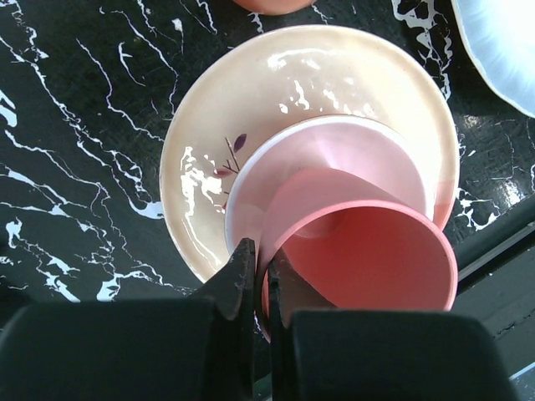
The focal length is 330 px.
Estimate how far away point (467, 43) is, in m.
0.178
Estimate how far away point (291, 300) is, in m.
0.079
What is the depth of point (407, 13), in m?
0.210
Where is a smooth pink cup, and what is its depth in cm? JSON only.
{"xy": [369, 252], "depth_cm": 18.7}
